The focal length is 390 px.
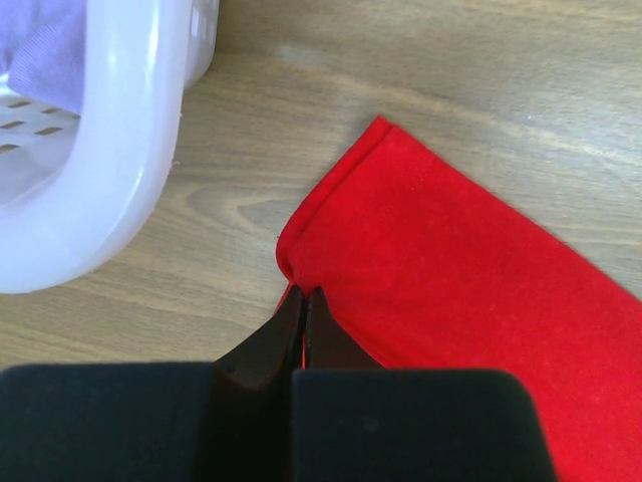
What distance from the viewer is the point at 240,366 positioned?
0.249 ft

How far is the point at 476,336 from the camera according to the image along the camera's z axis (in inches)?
6.61

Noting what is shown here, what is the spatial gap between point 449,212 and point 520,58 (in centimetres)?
5.8

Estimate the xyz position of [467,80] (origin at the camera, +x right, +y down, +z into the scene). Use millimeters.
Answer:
(51, -59, 139)

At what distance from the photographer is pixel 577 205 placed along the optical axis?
0.148m

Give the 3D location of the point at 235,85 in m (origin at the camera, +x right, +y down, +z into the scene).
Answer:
(-0.034, -0.062, 0.151)

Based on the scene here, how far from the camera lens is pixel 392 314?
170mm

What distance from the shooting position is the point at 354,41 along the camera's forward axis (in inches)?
5.51

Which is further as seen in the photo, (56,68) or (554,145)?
(554,145)

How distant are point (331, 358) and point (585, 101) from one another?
0.129 metres

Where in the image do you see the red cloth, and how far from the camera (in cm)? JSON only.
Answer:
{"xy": [462, 272], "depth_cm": 16.0}

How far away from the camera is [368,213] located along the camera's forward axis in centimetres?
15.8

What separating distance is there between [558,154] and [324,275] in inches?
3.95

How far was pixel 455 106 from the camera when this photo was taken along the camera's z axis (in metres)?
0.143

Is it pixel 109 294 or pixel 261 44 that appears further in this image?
pixel 109 294

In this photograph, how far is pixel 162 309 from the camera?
0.628 ft

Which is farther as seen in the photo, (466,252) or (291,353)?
(466,252)

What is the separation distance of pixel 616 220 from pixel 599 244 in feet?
0.035
